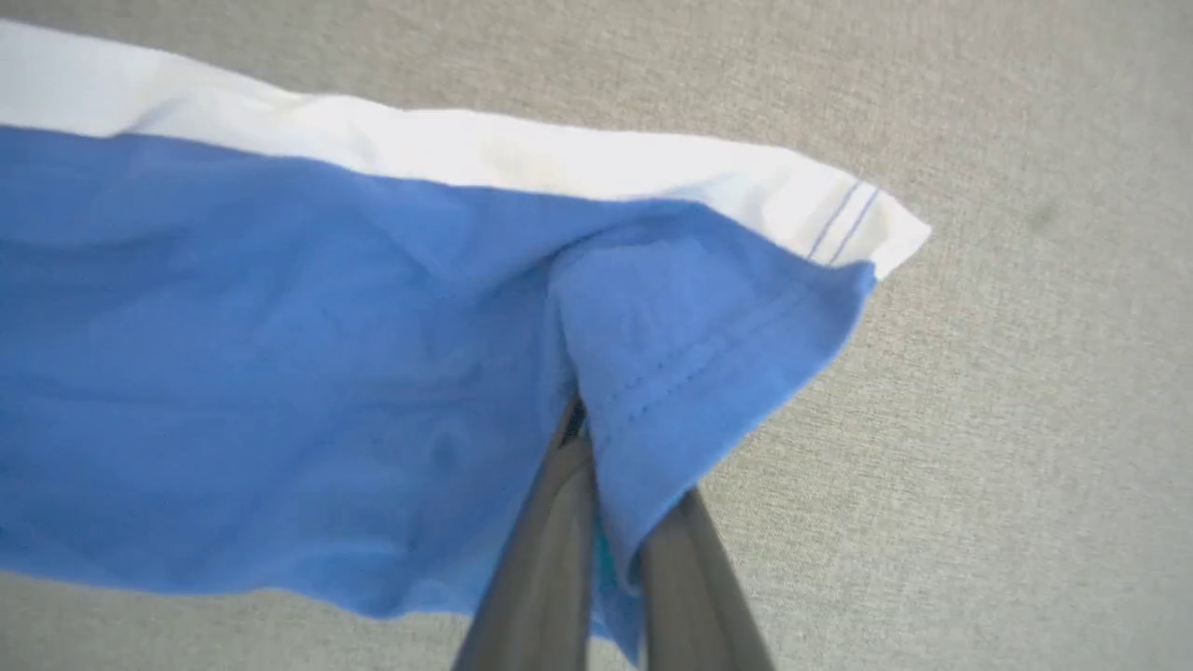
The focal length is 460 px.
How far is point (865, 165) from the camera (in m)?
0.16
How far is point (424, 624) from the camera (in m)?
0.15
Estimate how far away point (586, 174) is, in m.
0.14
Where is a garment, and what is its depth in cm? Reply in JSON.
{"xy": [280, 374], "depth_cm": 13.4}
